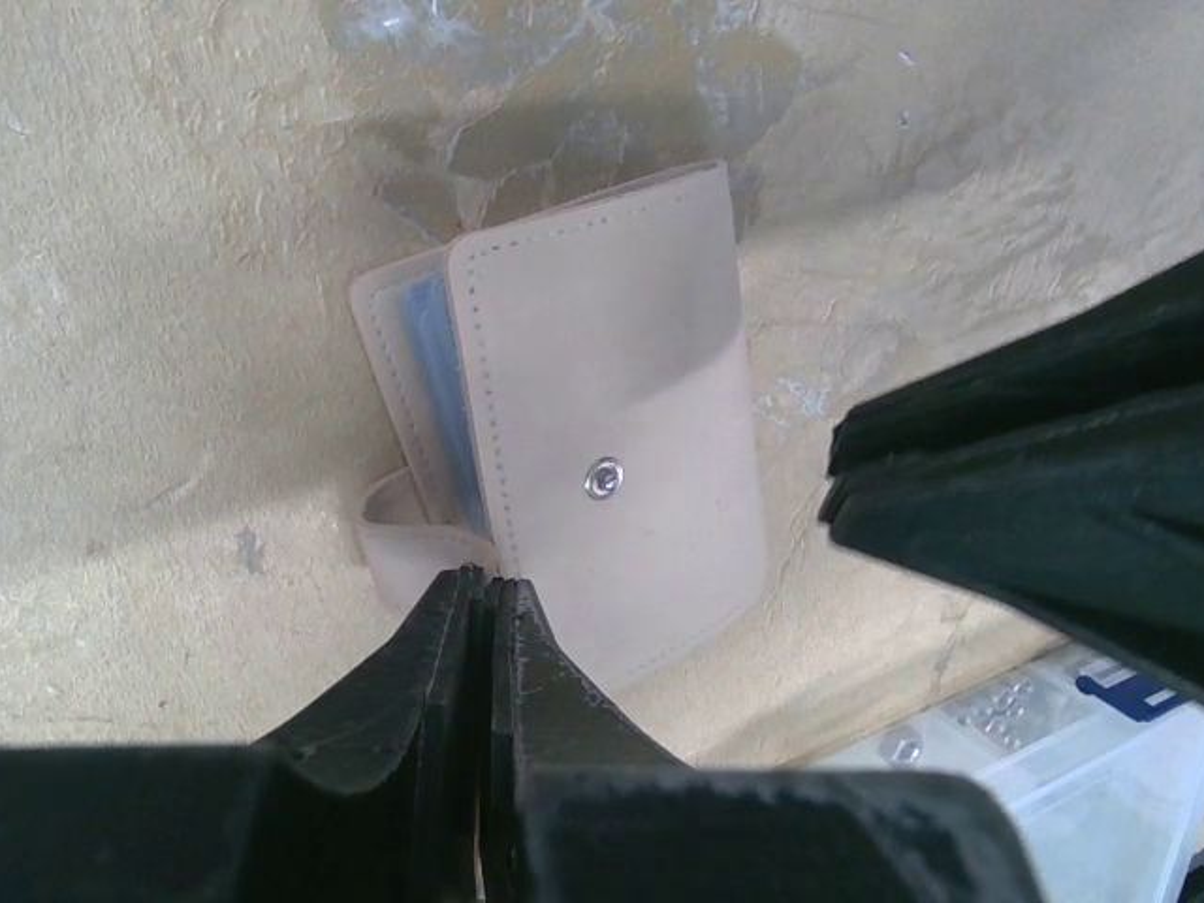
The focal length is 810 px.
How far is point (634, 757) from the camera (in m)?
0.072
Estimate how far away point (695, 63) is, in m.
0.170
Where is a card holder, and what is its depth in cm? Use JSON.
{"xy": [555, 337], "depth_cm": 14.6}
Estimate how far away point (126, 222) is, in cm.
13.9
